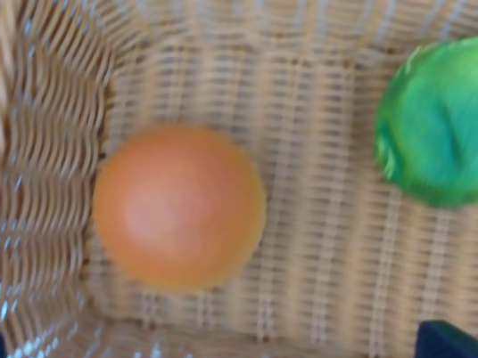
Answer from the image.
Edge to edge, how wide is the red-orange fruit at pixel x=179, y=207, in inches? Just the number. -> 2.4
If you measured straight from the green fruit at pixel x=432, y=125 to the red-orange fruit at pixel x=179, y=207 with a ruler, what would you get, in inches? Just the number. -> 3.6
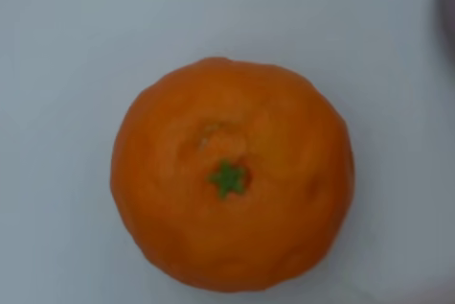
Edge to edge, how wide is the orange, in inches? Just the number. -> 2.7
